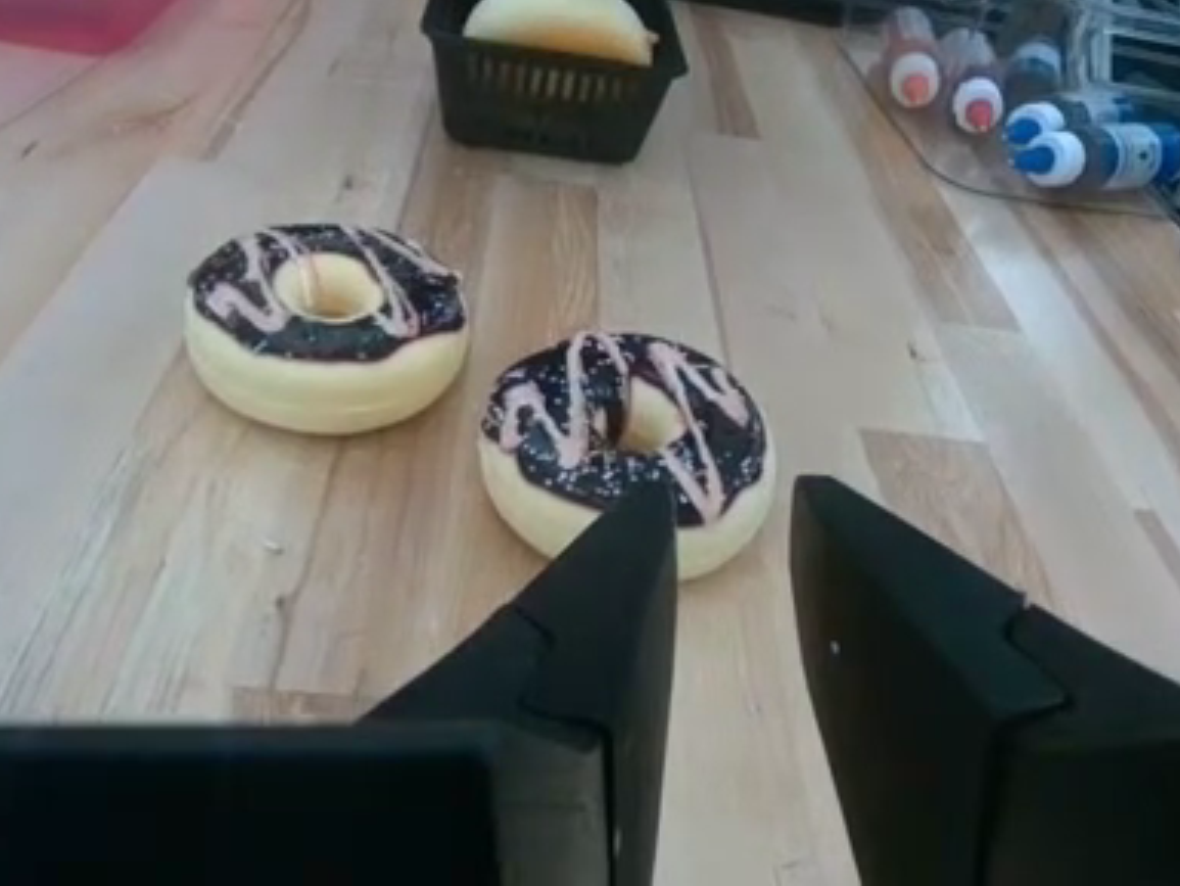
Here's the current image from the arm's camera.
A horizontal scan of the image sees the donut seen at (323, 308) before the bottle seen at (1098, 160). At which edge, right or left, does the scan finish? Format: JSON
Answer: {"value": "right"}
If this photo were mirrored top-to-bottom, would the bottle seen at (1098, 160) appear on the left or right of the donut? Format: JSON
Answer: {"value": "right"}
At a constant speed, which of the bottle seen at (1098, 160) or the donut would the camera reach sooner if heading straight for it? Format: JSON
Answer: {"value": "the donut"}
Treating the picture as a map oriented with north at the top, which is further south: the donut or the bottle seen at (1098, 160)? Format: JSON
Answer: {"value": "the donut"}
